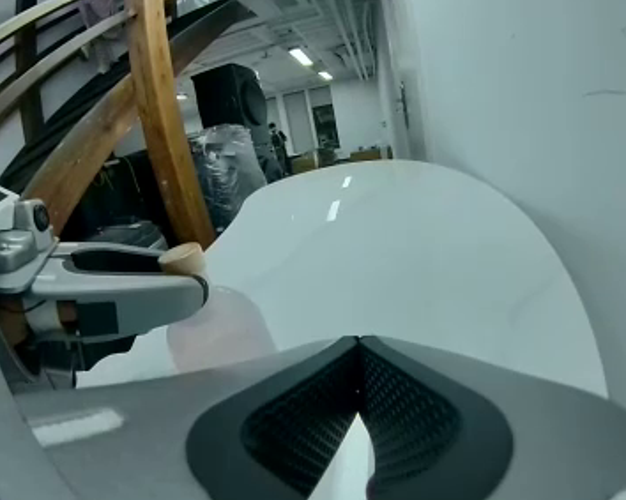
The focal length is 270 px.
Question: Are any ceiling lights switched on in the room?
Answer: Yes, there are lit lights on the ceiling in the background.

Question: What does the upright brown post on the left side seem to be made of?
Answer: It seems to be made of wood.

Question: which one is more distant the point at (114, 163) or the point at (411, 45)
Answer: That would be the point at (114, 163).

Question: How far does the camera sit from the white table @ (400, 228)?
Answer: It's 1.2 feet away.

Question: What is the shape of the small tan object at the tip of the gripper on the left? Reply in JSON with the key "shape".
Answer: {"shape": "cylinder"}

